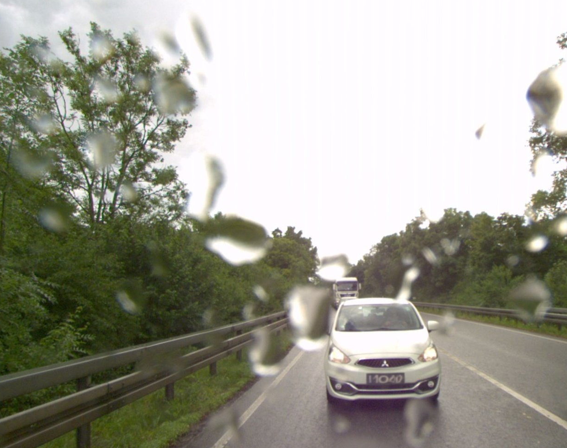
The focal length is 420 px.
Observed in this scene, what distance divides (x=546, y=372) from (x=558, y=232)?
26.7 meters

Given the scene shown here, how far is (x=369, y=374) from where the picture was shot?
214 inches

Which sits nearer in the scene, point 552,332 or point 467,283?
point 552,332

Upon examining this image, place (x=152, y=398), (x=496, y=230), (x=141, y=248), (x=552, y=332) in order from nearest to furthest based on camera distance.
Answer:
(x=152, y=398)
(x=141, y=248)
(x=552, y=332)
(x=496, y=230)

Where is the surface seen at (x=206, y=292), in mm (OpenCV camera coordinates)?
(-2151, 2039, 12579)

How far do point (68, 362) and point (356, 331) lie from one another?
448cm

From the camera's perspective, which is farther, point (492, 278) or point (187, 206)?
point (492, 278)

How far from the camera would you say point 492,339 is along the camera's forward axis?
42.1ft

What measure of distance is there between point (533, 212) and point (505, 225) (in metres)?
2.33

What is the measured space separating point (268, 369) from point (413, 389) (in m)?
4.66

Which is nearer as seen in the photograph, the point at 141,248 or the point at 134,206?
the point at 141,248

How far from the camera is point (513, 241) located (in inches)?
1199

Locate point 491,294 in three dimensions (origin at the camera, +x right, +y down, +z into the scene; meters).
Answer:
(12.48, 4.08, 23.32)

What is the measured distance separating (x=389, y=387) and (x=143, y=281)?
7867 mm

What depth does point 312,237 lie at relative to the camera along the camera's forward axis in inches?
2951

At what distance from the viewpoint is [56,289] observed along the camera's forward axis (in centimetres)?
772

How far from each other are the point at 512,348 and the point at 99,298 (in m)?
10.6

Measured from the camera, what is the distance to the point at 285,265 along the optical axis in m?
55.0

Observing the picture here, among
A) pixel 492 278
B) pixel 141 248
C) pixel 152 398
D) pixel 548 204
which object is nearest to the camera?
pixel 152 398

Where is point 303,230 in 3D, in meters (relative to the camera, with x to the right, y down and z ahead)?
(3.20, 1.14, 61.32)

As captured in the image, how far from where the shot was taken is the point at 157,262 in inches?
449

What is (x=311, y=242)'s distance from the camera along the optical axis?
73530mm

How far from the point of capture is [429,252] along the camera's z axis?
41.3m
